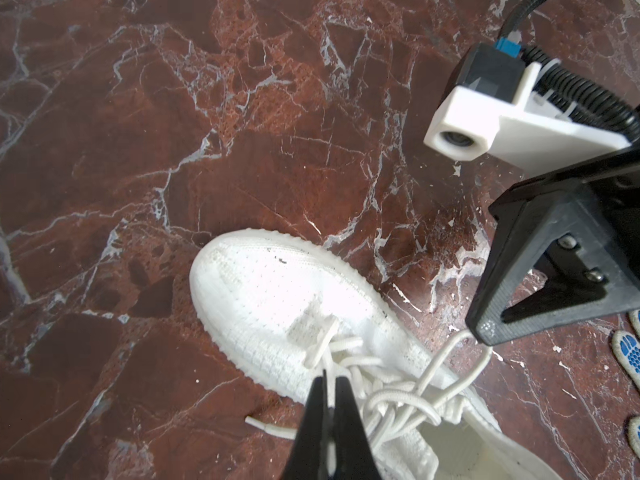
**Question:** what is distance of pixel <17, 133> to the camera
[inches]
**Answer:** 7.7 in

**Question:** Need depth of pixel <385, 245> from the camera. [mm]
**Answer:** 225 mm

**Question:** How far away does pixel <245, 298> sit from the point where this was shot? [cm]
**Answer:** 17.6 cm

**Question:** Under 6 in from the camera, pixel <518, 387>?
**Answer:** no

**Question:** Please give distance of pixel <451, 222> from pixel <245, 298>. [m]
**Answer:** 0.186 m

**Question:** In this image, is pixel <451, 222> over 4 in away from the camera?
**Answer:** yes

